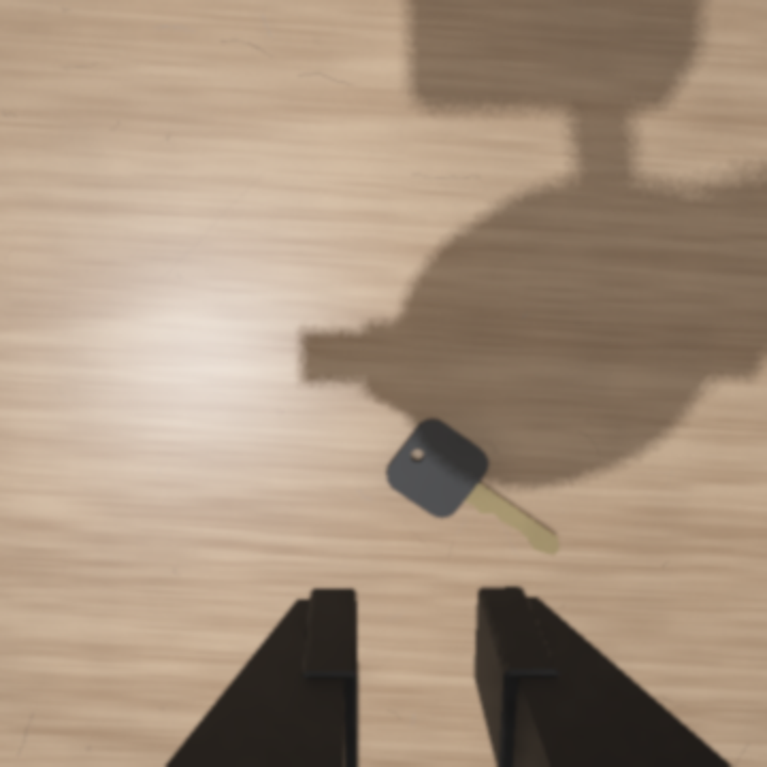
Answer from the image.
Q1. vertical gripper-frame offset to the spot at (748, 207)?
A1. Up by 6.2 centimetres

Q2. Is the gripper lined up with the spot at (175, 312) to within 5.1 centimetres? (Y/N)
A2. N

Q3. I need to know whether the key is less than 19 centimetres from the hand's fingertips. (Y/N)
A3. Y

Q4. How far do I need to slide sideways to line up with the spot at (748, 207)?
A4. Right by 10.1 centimetres

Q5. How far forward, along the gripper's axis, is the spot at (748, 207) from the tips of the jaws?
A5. 11.0 centimetres

